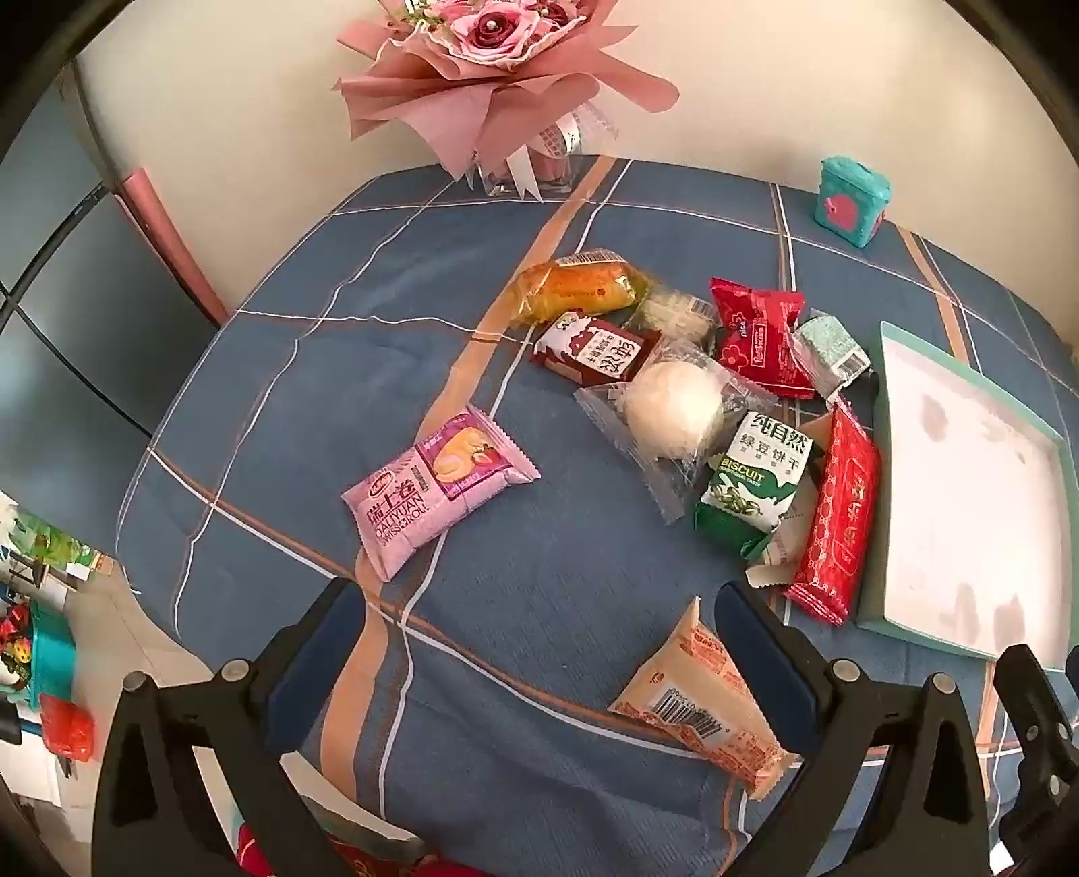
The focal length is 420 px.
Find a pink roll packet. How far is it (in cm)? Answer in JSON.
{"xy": [466, 461], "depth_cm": 22.2}
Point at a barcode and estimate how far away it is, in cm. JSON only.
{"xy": [676, 708], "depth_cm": 14.9}
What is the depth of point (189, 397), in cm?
36.3
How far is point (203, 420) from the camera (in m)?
0.335
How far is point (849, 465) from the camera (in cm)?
17.9
